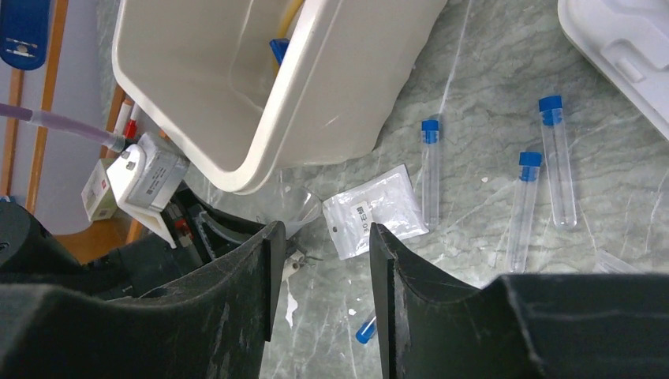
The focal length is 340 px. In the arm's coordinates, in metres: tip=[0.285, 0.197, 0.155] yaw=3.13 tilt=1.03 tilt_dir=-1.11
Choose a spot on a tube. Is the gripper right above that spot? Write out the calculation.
Tube: at (554, 130)
Spot straight below the gripper: (448, 212)
Error right in the picture ≈ 0.071 m
Error up in the picture ≈ 0.056 m
Picture right, in the arm's axes = (cos(yaw), sin(yaw)) = (cos(3.13), sin(3.13)) = (-1.000, 0.012)
Picture up, in the arm's axes = (-sin(yaw), cos(yaw)) = (-0.012, -1.000)
Move = error right * picture right + error up * picture up = 0.071 * (-1.000, 0.012) + 0.056 * (-0.012, -1.000) = (-0.072, -0.055) m
Goal = tip + move = (0.285, 0.197) + (-0.072, -0.055) = (0.213, 0.142) m
Distance to move = sqrt((-0.072)^2 + (-0.055)^2) = 0.091 m
Lined up (within 0.02 m)? 0.091 >= 0.02, so no
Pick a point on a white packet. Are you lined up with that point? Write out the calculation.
White packet: at (379, 201)
Spot straight below the gripper: (448, 212)
Error right in the picture ≈ -0.060 m
Error up in the picture ≈ 0.006 m
Picture right, in the arm's axes = (cos(yaw), sin(yaw)) = (cos(3.13), sin(3.13)) = (-1.000, 0.012)
Picture up, in the arm's axes = (-sin(yaw), cos(yaw)) = (-0.012, -1.000)
Move = error right * picture right + error up * picture up = -0.060 * (-1.000, 0.012) + 0.006 * (-0.012, -1.000) = (0.060, -0.007) m
Goal = tip + move = (0.285, 0.197) + (0.060, -0.007) = (0.345, 0.190) m
Distance to move = sqrt(0.060^2 + (-0.007)^2) = 0.060 m
Lined up (within 0.02 m)? 0.060 >= 0.02, so no
